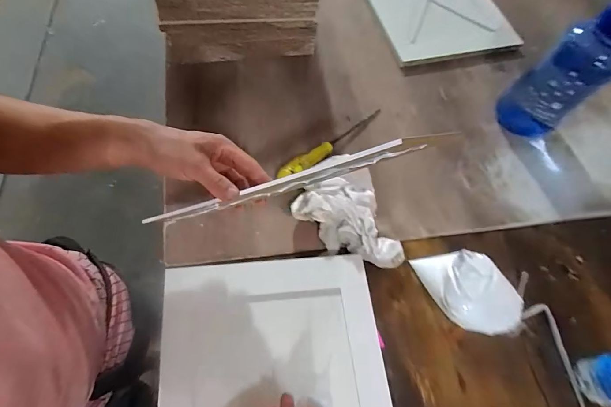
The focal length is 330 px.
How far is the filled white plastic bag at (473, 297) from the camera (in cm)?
48.0
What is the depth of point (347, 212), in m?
0.477
